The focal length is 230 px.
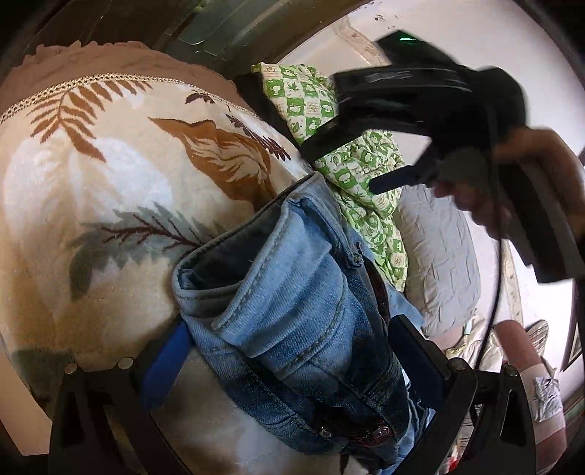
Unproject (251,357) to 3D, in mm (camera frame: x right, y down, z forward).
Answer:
(-18, 46, 88)

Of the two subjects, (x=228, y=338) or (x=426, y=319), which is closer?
(x=228, y=338)

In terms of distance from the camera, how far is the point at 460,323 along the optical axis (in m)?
0.658

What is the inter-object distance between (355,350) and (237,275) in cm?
7.3

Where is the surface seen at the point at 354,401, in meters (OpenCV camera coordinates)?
(0.031, 0.074, 0.090)

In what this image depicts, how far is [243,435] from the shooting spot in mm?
84

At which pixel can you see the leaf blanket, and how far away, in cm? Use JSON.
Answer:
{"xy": [110, 183], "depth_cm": 9.1}

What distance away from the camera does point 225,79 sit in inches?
13.97

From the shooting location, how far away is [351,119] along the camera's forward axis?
0.111 meters

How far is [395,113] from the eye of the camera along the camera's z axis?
0.097 m

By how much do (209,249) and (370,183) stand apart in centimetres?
18.9

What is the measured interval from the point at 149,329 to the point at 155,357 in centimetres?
2.0

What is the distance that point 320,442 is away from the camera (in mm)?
88

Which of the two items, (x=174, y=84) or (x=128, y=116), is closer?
(x=128, y=116)

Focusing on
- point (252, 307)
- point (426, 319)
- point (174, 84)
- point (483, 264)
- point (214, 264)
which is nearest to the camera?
point (252, 307)

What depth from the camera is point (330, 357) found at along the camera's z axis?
0.093 metres

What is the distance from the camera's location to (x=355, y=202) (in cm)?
49.9

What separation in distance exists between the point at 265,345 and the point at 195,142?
174 mm
